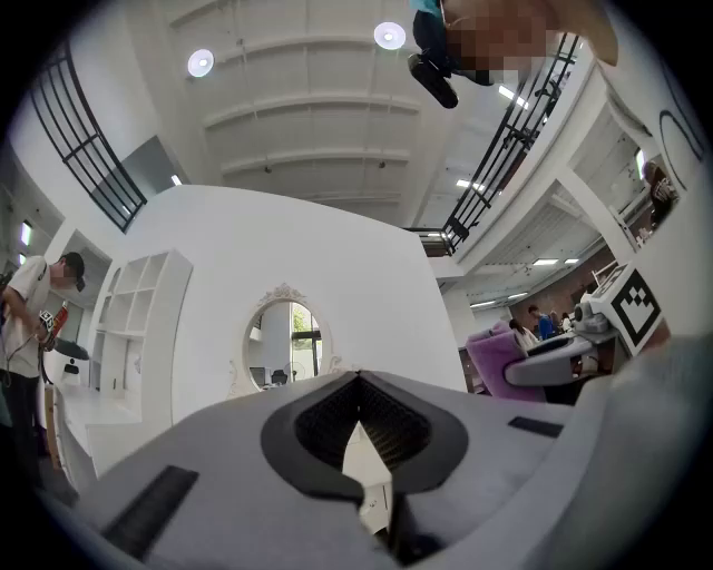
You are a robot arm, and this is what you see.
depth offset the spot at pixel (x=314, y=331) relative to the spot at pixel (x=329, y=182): -131.0 inches
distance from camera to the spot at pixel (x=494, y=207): 81.0 inches
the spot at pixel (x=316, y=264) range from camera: 44.3 inches
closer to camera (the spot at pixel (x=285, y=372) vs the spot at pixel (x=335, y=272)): the spot at pixel (x=285, y=372)
